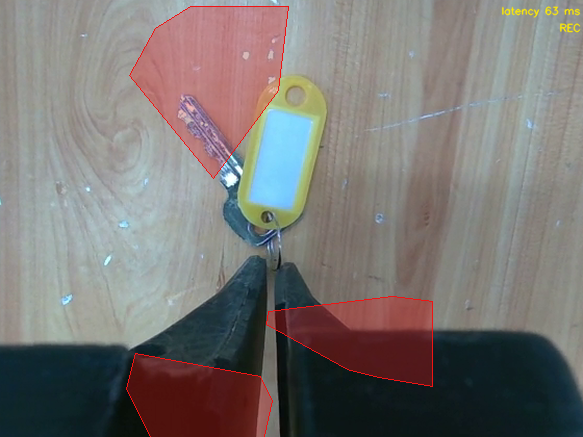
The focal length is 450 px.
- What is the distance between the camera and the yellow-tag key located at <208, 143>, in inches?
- 5.6 in.
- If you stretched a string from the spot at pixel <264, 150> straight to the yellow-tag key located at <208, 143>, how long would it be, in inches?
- 0.7 in.
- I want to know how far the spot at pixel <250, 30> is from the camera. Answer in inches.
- 5.3 in.
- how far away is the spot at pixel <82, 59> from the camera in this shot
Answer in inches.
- 5.4 in.
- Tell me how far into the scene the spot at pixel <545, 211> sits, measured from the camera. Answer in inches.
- 5.9 in.
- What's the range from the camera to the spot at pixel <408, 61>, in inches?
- 5.5 in.
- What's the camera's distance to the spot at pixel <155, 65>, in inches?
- 5.4 in.
